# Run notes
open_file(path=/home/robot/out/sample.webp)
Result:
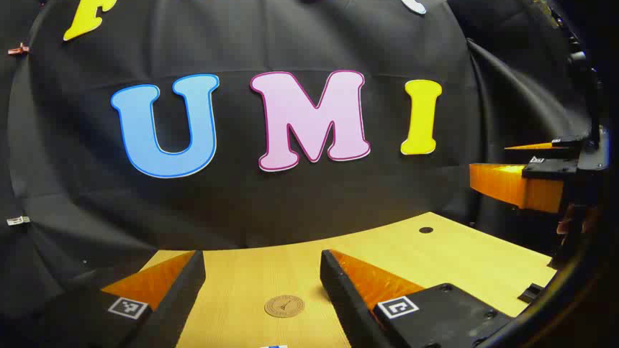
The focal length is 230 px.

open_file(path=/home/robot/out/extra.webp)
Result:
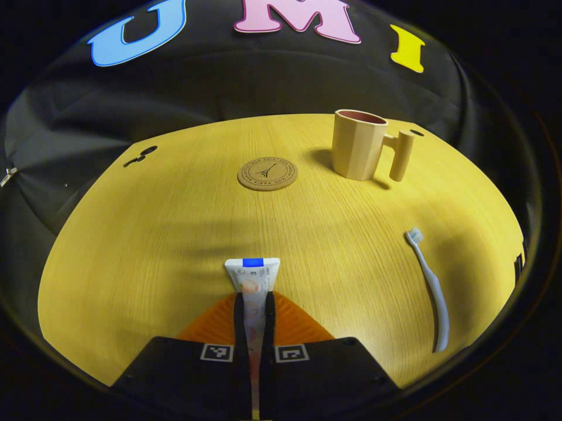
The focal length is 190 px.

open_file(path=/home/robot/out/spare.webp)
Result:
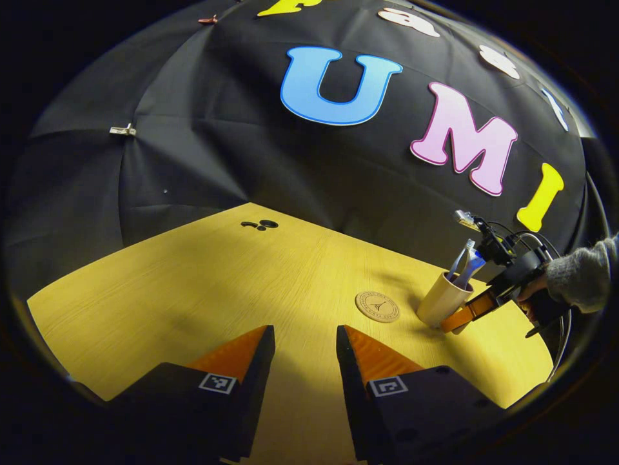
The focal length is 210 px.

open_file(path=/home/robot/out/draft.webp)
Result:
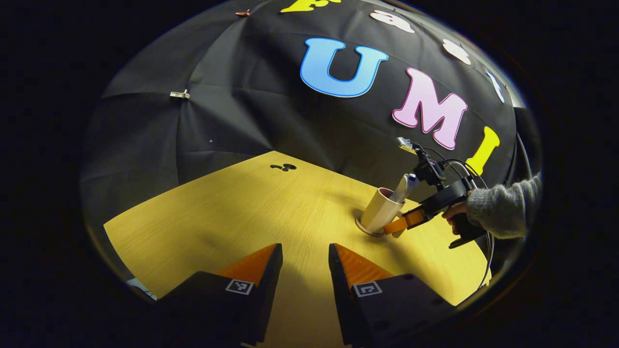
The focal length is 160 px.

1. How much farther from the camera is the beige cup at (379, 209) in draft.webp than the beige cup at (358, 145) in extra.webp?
10.6 centimetres
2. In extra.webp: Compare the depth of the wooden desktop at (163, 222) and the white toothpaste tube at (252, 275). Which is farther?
The wooden desktop
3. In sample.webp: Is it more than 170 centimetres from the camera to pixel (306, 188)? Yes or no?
No
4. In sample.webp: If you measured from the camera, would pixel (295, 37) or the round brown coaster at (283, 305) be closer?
The round brown coaster at (283, 305)
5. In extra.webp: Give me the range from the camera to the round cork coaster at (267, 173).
27.7 centimetres
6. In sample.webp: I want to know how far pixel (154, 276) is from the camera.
9.7 centimetres
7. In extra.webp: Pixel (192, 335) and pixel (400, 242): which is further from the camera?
Pixel (400, 242)
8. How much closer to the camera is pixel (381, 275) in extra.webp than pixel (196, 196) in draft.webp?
11.9 centimetres
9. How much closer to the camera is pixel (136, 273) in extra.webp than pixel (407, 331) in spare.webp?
12.7 centimetres
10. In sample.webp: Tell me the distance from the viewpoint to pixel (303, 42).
58.9 centimetres
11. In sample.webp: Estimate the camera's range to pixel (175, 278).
10.0 centimetres
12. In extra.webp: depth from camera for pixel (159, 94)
33.7 centimetres
